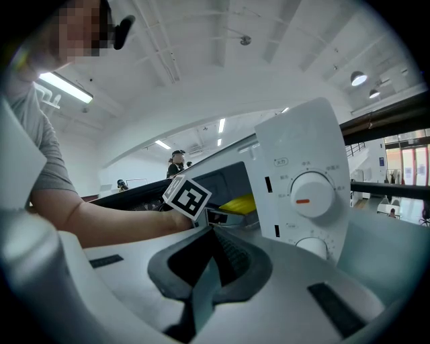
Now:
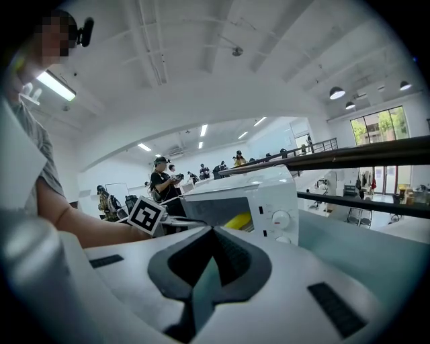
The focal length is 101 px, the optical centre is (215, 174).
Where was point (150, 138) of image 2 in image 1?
[166, 135]
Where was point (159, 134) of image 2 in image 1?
[175, 130]
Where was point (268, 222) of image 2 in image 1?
[283, 202]
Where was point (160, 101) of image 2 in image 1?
[174, 98]
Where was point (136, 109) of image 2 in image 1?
[152, 108]
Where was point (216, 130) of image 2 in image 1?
[235, 126]
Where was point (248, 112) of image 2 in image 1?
[265, 103]
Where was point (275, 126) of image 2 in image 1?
hidden
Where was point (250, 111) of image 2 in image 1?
[268, 102]
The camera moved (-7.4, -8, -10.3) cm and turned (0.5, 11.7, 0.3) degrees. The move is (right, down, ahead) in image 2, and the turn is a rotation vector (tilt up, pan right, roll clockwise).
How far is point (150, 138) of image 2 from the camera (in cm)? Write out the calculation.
Match in image 1: (166, 135)
Lens distortion: too large to triangulate
Estimated depth ≈ 180.5 cm
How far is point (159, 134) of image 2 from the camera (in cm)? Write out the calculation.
Match in image 1: (175, 130)
Lens distortion: too large to triangulate
Estimated depth ≈ 181.3 cm
